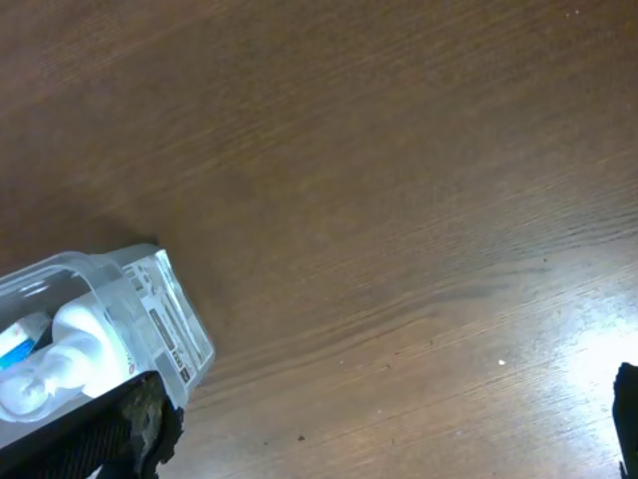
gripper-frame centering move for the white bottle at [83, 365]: 167 mm to the left, then 97 mm down.
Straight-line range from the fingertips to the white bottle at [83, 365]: 227 mm.
